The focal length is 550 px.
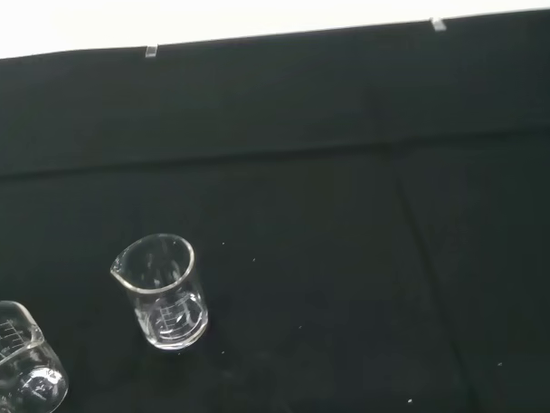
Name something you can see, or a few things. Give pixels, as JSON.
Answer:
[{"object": "spouted beaker", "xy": [163, 292]}]

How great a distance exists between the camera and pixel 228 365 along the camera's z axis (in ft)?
1.70

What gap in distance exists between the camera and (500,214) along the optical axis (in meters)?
0.64

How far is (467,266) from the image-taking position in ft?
1.92

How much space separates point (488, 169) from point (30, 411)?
1.871 ft

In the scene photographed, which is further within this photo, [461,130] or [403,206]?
[461,130]

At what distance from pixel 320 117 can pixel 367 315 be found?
347mm

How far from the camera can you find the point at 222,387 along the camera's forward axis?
1.649 feet

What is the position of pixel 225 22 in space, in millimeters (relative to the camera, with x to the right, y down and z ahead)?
(-88, -329, 993)

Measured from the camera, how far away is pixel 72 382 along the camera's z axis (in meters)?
0.52

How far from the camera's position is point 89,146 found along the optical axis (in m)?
0.78

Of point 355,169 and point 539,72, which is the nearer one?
point 355,169

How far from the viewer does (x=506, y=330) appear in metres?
0.53

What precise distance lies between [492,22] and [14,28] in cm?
83.7

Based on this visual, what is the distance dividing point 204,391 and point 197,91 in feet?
1.68

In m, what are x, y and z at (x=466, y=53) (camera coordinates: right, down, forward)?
(0.311, -0.248, 0.906)

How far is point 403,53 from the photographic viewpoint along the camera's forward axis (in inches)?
36.08

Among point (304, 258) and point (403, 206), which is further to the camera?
point (403, 206)
